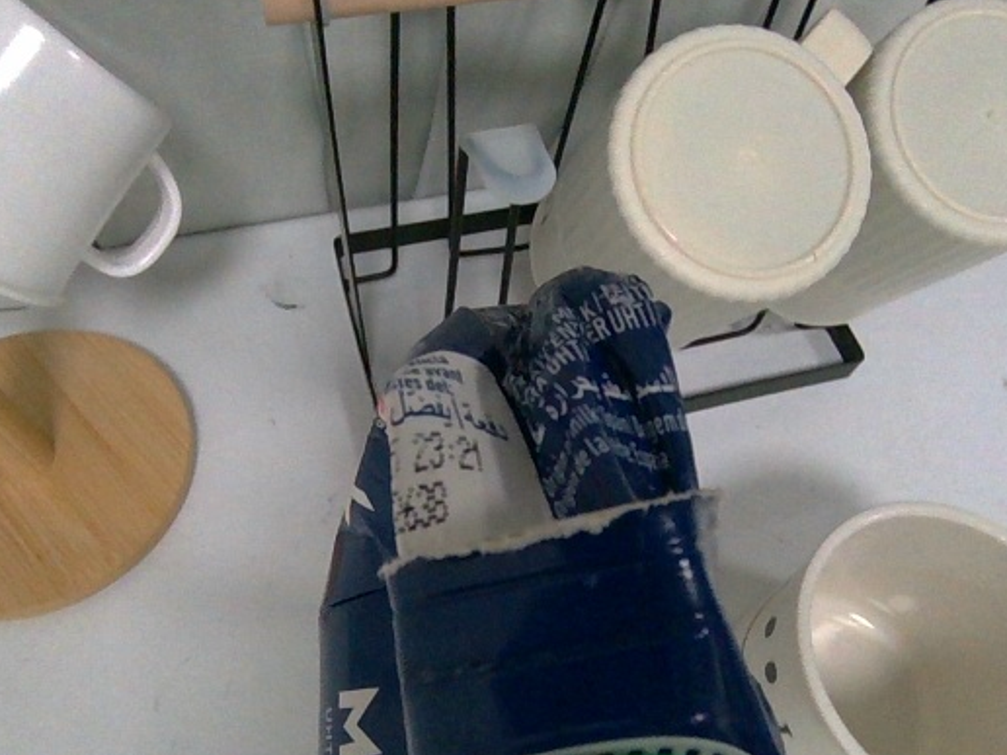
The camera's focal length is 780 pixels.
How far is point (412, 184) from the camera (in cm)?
36.3
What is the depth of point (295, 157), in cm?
34.1
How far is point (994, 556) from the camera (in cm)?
24.1
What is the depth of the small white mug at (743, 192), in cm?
20.6
